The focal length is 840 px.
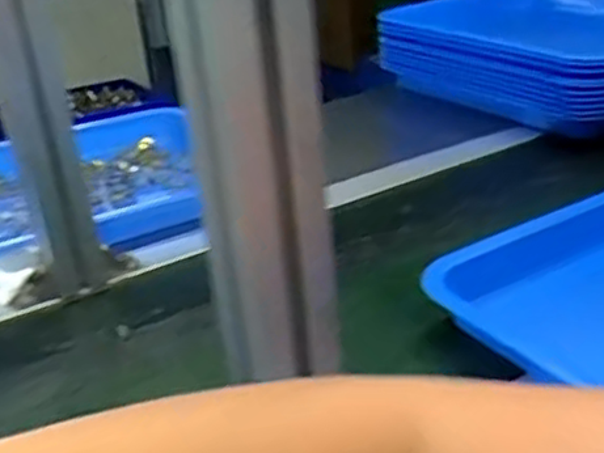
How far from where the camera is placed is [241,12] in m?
0.305

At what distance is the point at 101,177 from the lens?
0.871m

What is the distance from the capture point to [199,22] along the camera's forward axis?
1.025 feet

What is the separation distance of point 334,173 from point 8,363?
2.638 ft

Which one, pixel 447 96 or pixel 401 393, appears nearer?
pixel 401 393

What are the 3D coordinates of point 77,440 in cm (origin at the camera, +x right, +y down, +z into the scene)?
(-7.3, 7.0, 27.7)

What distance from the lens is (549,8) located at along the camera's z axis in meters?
1.119

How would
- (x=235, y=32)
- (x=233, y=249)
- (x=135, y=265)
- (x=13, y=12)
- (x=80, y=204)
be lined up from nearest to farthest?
(x=235, y=32)
(x=233, y=249)
(x=13, y=12)
(x=80, y=204)
(x=135, y=265)

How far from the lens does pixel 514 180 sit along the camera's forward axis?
2.862 ft

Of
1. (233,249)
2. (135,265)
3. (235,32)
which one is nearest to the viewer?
(235,32)

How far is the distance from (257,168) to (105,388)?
0.956 feet

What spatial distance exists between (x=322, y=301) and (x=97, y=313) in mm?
346

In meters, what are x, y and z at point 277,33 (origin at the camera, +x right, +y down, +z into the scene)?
(-0.009, -0.071, 0.311)

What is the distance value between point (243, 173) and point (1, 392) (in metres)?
0.322

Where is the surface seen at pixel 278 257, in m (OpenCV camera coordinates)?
(-0.010, 0.013, 0.345)

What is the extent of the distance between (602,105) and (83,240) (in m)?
0.582

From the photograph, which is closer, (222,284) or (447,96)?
(222,284)

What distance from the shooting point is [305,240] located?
1.143 feet

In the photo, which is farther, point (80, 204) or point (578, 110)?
point (578, 110)

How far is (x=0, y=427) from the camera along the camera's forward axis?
53.6 centimetres

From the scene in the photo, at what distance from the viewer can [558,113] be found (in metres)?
0.916

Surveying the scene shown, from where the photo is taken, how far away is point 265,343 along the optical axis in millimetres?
363

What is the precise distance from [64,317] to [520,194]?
0.479m
